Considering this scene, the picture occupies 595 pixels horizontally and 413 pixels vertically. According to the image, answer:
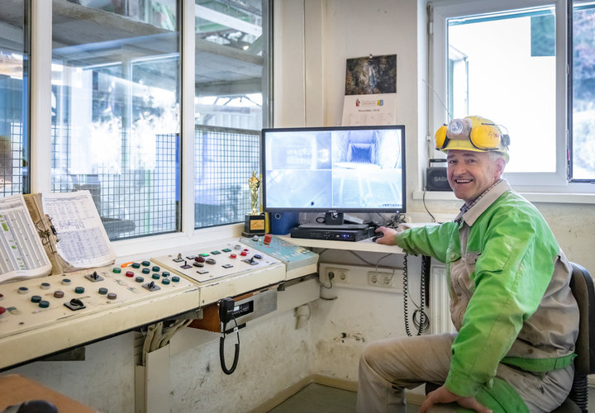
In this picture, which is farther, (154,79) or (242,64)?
(242,64)

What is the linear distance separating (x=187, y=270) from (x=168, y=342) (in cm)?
30

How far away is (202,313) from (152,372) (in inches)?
10.9

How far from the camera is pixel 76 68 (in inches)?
72.2

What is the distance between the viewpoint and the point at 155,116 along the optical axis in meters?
2.17

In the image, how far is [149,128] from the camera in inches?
84.1

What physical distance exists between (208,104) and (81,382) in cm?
139

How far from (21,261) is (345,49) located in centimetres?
205

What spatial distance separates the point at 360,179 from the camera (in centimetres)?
243

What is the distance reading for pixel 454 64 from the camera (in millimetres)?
2779

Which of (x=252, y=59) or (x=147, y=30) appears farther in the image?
(x=252, y=59)

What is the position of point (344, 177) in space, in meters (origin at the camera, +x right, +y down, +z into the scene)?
(0.23, -0.15, 2.45)

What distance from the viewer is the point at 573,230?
7.70ft

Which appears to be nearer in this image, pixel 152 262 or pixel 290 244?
pixel 152 262

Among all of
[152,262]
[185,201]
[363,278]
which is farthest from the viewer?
[363,278]

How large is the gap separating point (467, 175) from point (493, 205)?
18 cm

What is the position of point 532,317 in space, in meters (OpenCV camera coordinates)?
(0.72, 0.34, 1.52)

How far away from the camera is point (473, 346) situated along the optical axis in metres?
1.33

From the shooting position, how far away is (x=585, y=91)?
247 centimetres

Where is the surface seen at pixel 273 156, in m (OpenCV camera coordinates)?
(-0.12, -0.25, 2.49)

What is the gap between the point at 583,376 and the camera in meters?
1.53

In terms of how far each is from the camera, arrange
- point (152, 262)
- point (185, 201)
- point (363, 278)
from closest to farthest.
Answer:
1. point (152, 262)
2. point (185, 201)
3. point (363, 278)

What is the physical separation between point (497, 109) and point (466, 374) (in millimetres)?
1749
